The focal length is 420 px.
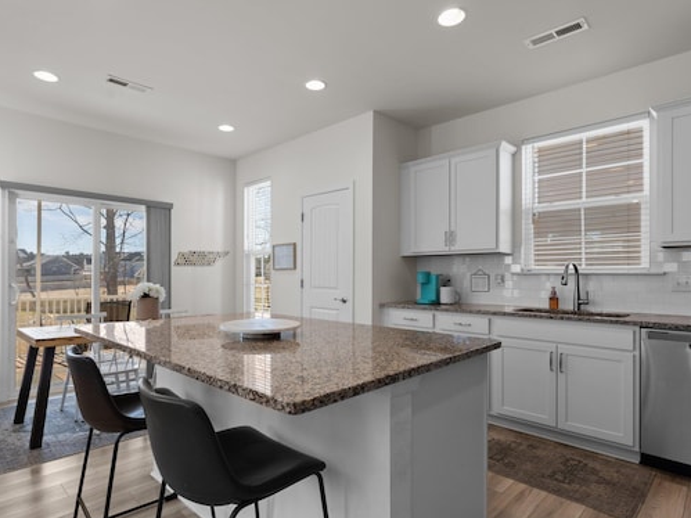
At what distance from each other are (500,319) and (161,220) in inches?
152

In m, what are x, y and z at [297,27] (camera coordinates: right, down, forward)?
(-0.31, -1.44, 2.69)

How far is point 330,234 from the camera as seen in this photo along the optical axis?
14.3 feet

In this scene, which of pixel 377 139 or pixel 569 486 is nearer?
pixel 569 486

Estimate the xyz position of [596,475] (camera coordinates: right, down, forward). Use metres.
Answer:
(1.49, 1.30, 2.55)

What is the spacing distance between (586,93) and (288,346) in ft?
10.7

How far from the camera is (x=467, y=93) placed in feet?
12.1

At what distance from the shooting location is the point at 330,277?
172 inches

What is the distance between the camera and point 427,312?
3674 mm

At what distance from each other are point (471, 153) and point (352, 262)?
1.45 m

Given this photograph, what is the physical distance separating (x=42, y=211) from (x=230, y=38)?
2870 mm

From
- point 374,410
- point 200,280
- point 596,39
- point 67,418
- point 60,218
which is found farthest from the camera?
point 200,280

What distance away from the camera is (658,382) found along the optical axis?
2623mm

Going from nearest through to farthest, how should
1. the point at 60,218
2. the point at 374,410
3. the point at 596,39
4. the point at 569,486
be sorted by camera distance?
the point at 374,410 < the point at 569,486 < the point at 596,39 < the point at 60,218

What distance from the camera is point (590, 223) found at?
350 centimetres

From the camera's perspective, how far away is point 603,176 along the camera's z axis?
3.45m

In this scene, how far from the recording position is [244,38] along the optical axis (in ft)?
9.14

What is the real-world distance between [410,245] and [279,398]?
337 cm

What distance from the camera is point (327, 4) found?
2.48 meters

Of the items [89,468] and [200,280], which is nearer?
[89,468]

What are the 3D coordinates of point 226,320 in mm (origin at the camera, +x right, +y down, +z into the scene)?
(-721, 374, 2522)

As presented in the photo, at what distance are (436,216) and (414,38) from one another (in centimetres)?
163
